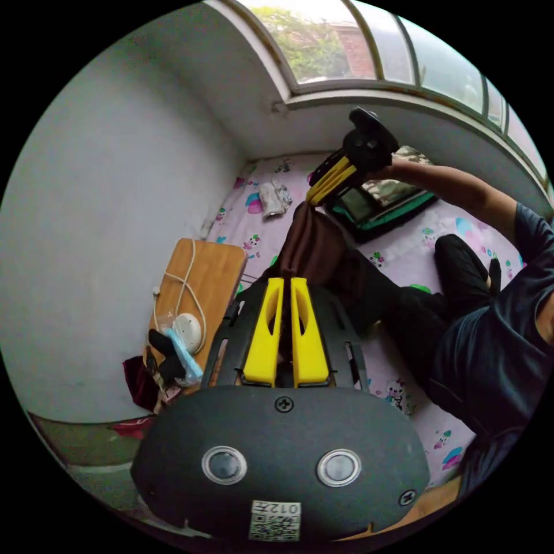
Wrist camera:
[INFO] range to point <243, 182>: 155 centimetres
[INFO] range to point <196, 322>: 62 centimetres
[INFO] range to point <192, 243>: 81 centimetres
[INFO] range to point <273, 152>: 143 centimetres
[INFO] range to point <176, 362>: 56 centimetres
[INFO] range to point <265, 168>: 148 centimetres
